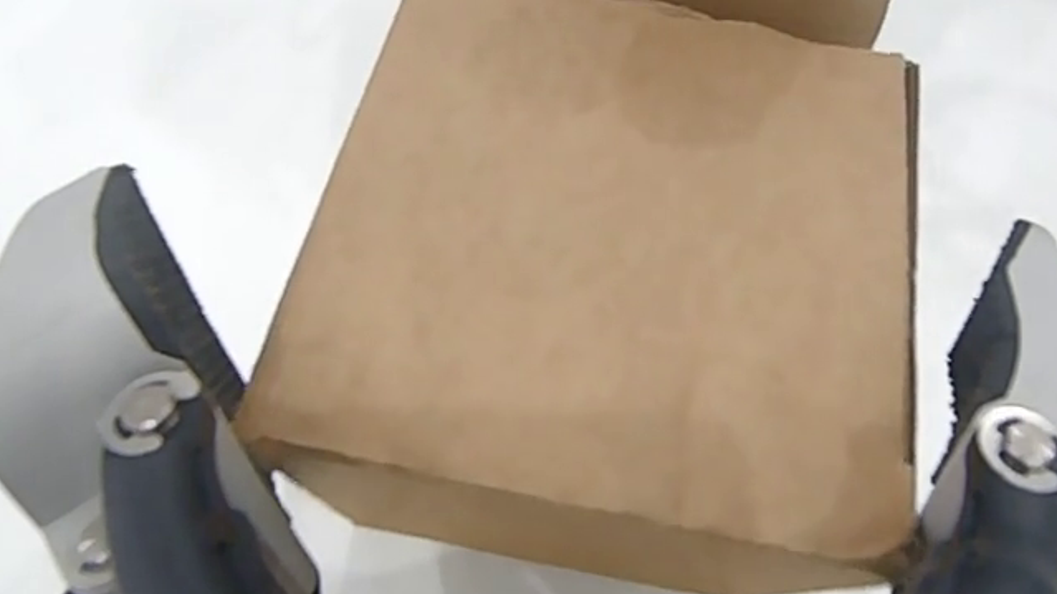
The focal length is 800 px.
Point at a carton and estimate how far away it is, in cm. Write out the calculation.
Pixel: (617, 300)
Opposite edges: (341, 152), (910, 289)
Size in the image = sqrt((910 - 341)**2 + (289 - 152)**2) = 585 px
Physical size ~ 8.0 cm
Depth = focal length * physical size / size in the image = 800 * 8.0 / 585 = 10.9 cm
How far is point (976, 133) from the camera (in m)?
0.23
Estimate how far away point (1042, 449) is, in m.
0.09
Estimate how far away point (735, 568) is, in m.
0.11
